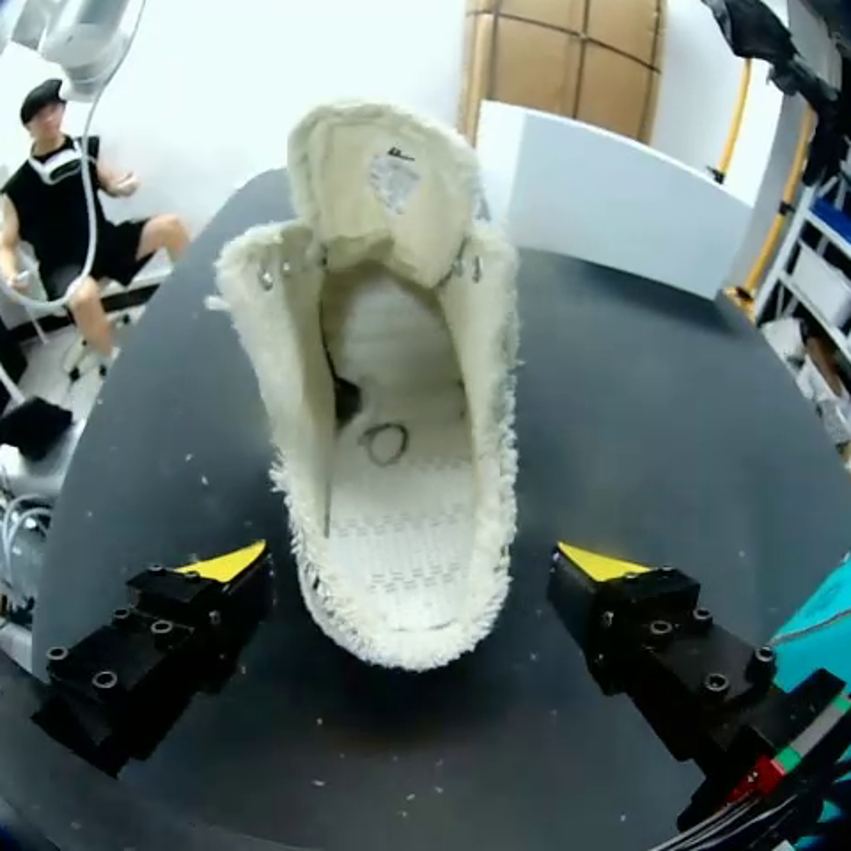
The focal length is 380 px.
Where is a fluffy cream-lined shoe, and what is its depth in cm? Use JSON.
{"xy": [405, 486], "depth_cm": 15.5}
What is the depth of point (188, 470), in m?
0.164
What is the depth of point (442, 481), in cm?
15.8
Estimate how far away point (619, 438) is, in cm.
19.5
